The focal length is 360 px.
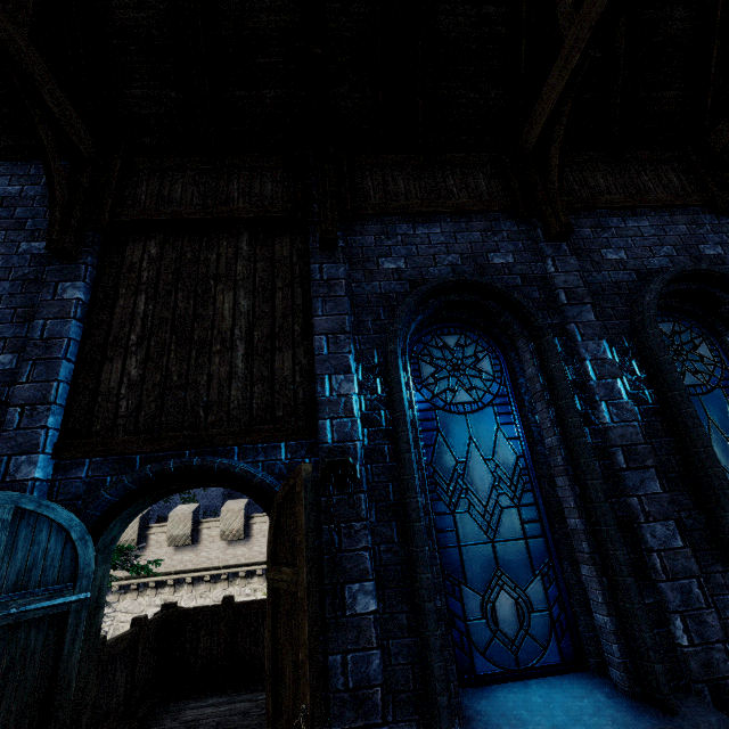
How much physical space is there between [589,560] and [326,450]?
2639 mm

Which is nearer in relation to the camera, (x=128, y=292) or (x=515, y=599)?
(x=515, y=599)

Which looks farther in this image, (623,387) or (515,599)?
(623,387)

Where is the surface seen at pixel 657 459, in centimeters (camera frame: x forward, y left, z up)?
(381, -306, -99)

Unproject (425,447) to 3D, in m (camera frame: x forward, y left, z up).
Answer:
(4.12, -0.69, -0.93)

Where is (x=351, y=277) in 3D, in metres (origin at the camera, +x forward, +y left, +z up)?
(4.48, 0.16, 1.07)

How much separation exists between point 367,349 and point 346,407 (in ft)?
2.42

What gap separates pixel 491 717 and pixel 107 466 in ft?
13.2

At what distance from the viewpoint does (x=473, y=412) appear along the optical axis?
431cm

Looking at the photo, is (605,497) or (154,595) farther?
(154,595)

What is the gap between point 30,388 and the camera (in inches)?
144

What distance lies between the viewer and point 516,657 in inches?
134

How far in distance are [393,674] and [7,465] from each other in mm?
3900

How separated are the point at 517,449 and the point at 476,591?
1536 millimetres

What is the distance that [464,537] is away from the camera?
3.78 metres

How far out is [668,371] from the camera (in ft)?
12.9

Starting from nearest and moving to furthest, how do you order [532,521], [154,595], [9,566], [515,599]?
[9,566], [515,599], [532,521], [154,595]

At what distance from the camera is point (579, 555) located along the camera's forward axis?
137 inches

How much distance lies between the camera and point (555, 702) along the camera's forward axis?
302 centimetres

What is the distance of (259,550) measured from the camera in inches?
850

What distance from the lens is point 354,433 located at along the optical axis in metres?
3.66

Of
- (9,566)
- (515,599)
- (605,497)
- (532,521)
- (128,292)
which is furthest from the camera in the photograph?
(128,292)

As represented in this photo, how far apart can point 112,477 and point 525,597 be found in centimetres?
421
